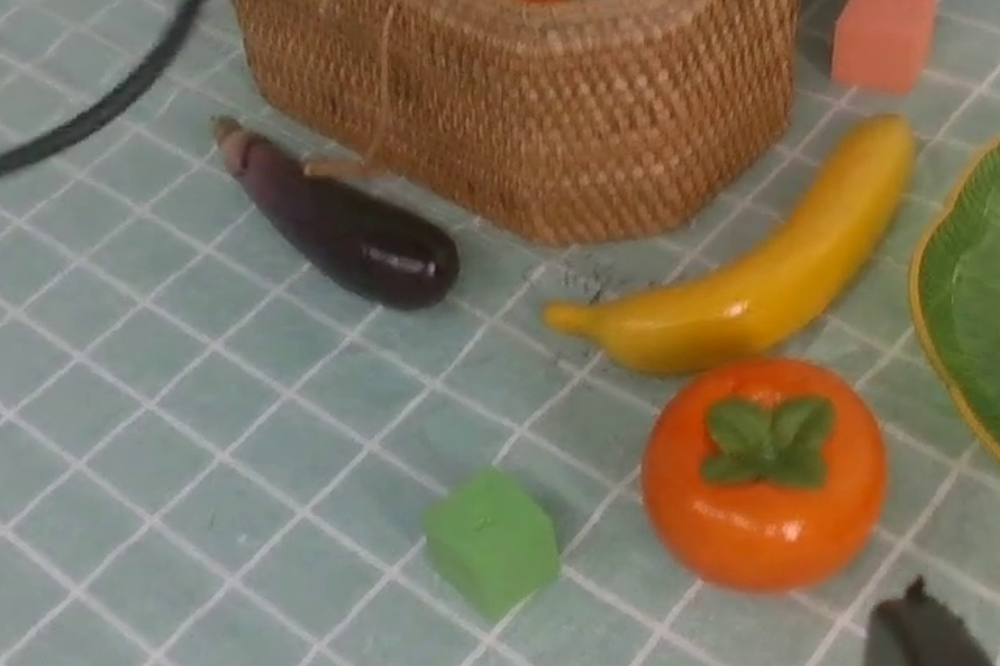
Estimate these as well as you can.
measured distance the green block @ (492, 540) to the persimmon @ (760, 477) (cm)	10
the persimmon depth from viewpoint (cm)	47
true width of the green block (cm)	5
width across the persimmon (cm)	8
